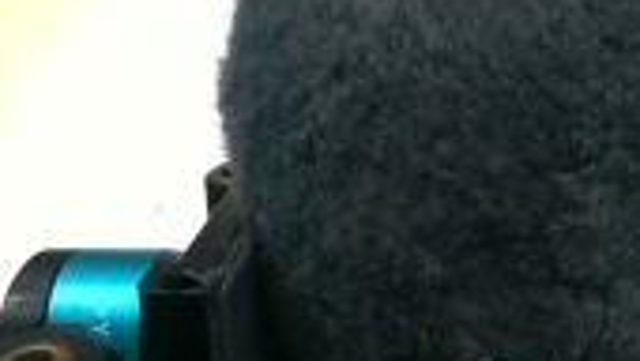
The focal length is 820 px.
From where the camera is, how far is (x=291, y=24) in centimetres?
6.4

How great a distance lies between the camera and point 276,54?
0.07 meters

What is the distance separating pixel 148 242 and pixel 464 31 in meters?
0.28

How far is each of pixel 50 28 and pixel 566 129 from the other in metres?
0.34

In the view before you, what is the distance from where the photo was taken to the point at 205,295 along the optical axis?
71 mm

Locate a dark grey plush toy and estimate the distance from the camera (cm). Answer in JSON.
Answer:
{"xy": [540, 95], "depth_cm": 5.7}

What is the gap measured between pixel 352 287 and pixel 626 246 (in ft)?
0.07

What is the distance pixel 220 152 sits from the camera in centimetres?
32.3

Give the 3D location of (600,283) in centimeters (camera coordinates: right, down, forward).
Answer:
(2.1, 0.8, 5.9)

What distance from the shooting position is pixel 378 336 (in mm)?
66

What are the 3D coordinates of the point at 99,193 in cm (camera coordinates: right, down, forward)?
(-8.5, 0.5, 33.6)

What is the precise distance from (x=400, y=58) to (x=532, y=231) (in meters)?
0.02

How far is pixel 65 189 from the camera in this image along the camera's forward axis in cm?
34.1

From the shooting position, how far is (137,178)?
1.090 ft

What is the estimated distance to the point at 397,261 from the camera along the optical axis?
0.06m
